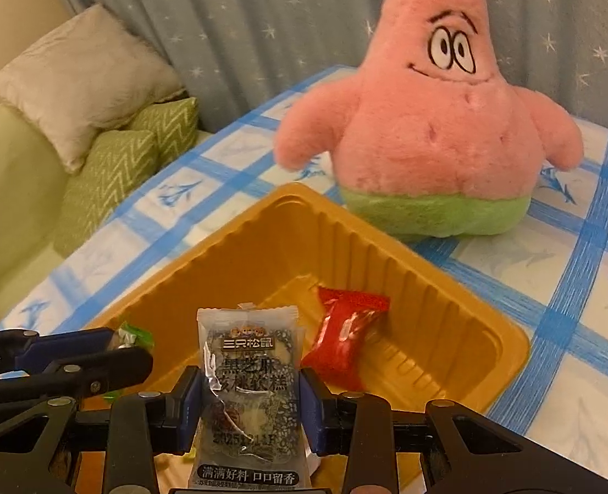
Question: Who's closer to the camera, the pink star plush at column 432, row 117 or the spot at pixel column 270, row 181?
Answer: the pink star plush at column 432, row 117

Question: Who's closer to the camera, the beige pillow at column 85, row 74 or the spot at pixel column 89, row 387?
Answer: the spot at pixel column 89, row 387

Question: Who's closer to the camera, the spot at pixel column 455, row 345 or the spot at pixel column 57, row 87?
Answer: the spot at pixel column 455, row 345

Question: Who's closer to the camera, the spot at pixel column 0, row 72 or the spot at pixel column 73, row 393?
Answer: the spot at pixel column 73, row 393

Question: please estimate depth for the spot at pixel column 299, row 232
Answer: ~31.3 cm

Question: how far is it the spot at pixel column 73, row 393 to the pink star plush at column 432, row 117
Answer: ~24.2 cm

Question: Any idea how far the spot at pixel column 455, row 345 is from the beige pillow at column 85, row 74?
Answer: ~110.7 cm

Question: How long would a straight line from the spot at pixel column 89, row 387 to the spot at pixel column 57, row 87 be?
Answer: ~105.9 cm

